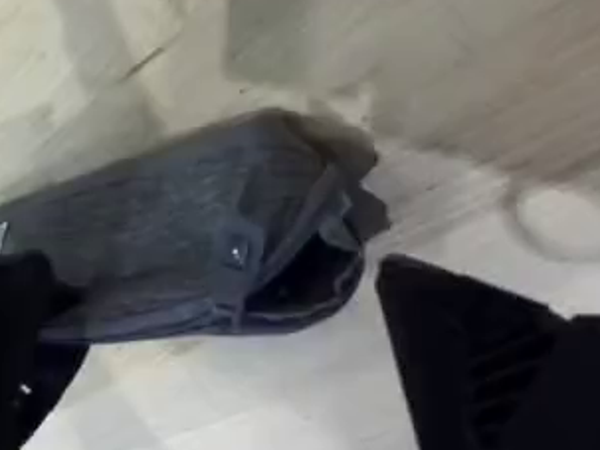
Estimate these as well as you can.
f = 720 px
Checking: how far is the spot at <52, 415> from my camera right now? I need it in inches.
About 18.8 inches.
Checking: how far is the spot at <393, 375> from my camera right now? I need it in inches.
About 14.3 inches.
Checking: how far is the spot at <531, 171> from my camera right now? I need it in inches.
About 11.5 inches.
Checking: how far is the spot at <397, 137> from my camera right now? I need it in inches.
About 11.9 inches.
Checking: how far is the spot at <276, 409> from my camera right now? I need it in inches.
About 15.8 inches.
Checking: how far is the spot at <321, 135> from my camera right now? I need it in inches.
About 12.3 inches.
